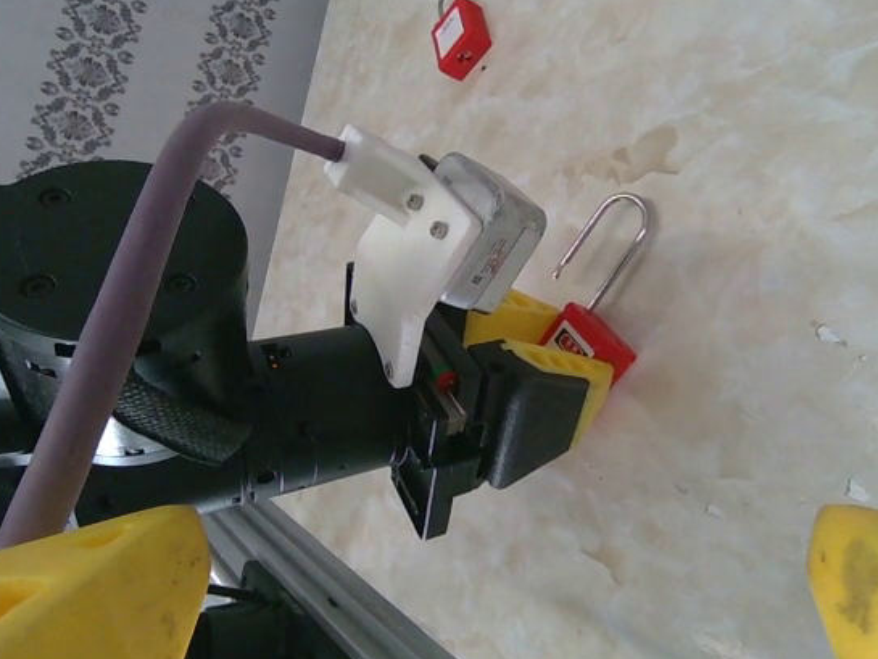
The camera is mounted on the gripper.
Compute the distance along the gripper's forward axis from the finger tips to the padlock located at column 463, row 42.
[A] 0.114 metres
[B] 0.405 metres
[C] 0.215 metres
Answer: [B]
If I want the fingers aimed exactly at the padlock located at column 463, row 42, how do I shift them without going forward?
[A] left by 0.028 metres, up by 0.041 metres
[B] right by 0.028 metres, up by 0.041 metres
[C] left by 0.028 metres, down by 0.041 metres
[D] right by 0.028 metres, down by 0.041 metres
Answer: [A]
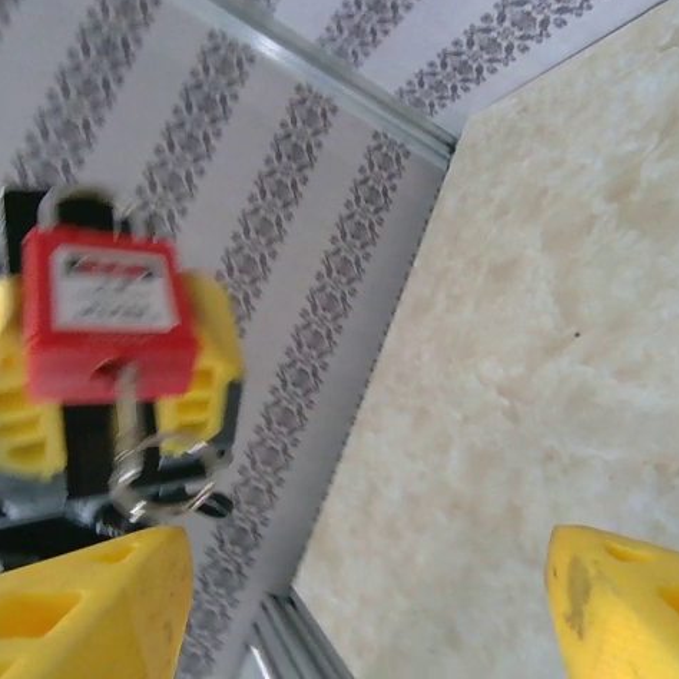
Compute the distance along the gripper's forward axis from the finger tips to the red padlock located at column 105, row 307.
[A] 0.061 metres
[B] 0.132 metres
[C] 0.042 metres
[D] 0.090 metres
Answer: [A]
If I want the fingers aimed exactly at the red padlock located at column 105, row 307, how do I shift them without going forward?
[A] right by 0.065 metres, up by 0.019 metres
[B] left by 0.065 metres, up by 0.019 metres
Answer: [B]
